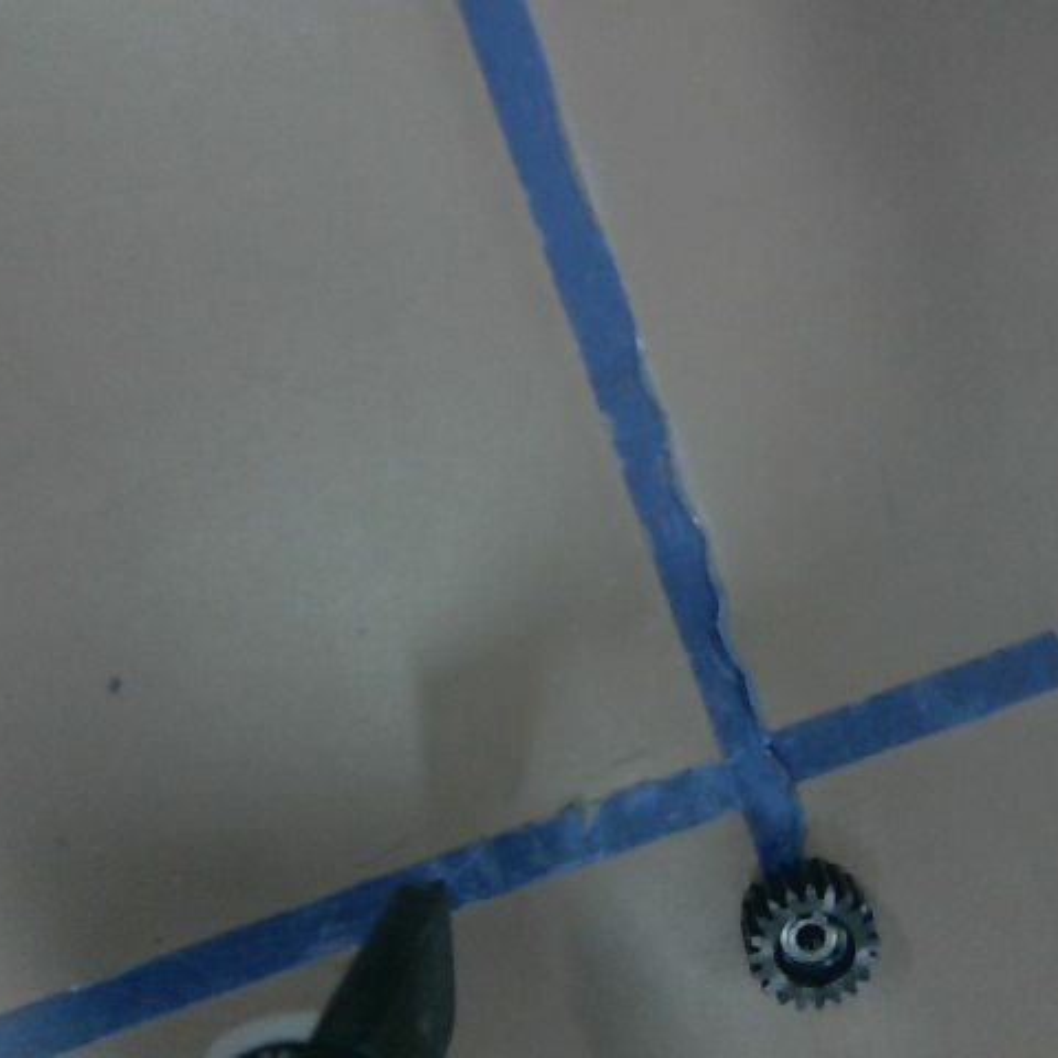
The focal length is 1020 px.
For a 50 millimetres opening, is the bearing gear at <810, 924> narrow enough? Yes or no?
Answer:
Yes.
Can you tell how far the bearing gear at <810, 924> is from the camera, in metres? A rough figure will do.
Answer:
Around 0.17 metres.
